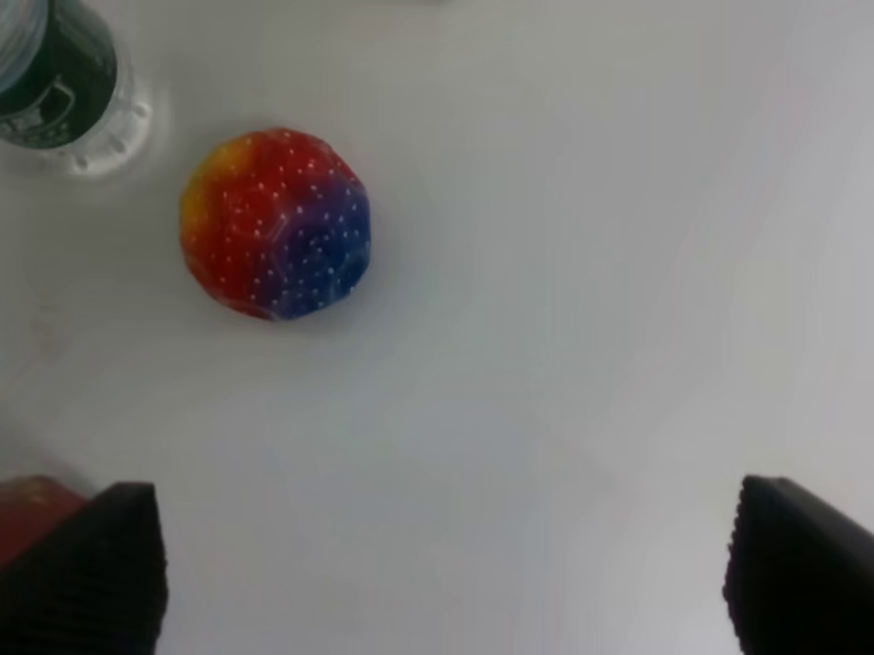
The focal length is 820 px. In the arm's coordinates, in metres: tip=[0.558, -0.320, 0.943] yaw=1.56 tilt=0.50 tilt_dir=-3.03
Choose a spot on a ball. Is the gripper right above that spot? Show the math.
Ball: pixel (275, 212)
Going straight down, the gripper lands at: (481, 461)
Error right in the picture ≈ -0.065 m
Error up in the picture ≈ 0.085 m
Picture right, in the arm's axes = (cos(yaw), sin(yaw)) = (cos(1.56), sin(1.56)) = (0.011, 1.000)
Picture up, in the arm's axes = (-sin(yaw), cos(yaw)) = (-1.000, 0.011)
Move = error right × picture right + error up × picture up = -0.065 × (0.011, 1.000) + 0.085 × (-1.000, 0.011) = (-0.086, -0.064) m
Goal = tip + move = (0.558, -0.320) + (-0.086, -0.064) = (0.472, -0.384) m
Distance to move = √((-0.086)² + (-0.064)²) = 0.107 m
Lined up (within 0.02 m)? 0.107 ≥ 0.02, so no
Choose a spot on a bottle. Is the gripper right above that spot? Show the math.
Bottle: pixel (74, 103)
Going straight down, the gripper lands at: (481, 461)
Error right in the picture ≈ -0.137 m
Error up in the picture ≈ 0.128 m
Picture right, in the arm's axes = (cos(yaw), sin(yaw)) = (cos(1.56), sin(1.56)) = (0.011, 1.000)
Picture up, in the arm's axes = (-sin(yaw), cos(yaw)) = (-1.000, 0.011)
Move = error right × picture right + error up × picture up = -0.137 × (0.011, 1.000) + 0.128 × (-1.000, 0.011) = (-0.130, -0.136) m
Goal = tip + move = (0.558, -0.320) + (-0.130, -0.136) = (0.428, -0.456) m
Distance to move = √((-0.130)² + (-0.136)²) = 0.188 m
Lined up (within 0.02 m)? 0.188 ≥ 0.02, so no
